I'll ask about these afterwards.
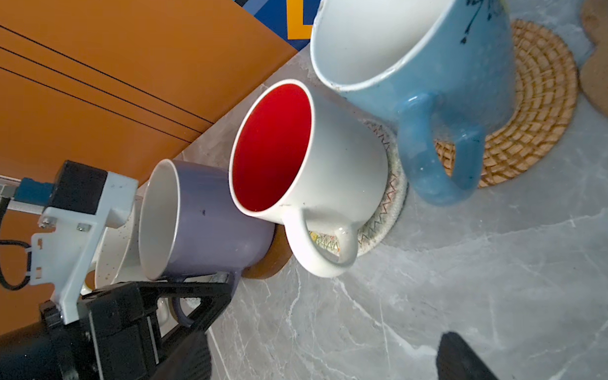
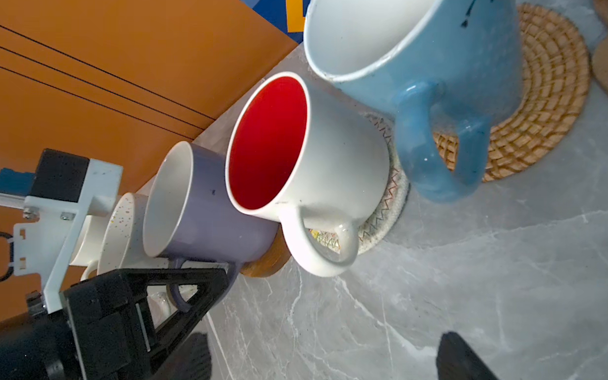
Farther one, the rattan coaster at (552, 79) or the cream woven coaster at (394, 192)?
The cream woven coaster.
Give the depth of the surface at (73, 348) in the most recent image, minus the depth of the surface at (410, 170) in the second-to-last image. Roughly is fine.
0.07 m.
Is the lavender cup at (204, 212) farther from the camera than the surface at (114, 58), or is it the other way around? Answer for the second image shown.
The surface at (114, 58).
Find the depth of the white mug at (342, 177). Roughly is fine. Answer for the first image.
0.20 m.
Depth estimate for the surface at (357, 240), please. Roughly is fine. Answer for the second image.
0.21 m.
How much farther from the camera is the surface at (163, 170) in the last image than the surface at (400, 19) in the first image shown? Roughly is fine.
0.12 m.
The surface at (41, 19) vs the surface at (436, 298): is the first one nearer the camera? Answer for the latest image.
No.
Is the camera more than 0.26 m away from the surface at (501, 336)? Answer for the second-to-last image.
No.
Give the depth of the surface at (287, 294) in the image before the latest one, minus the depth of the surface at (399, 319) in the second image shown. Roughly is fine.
0.09 m.
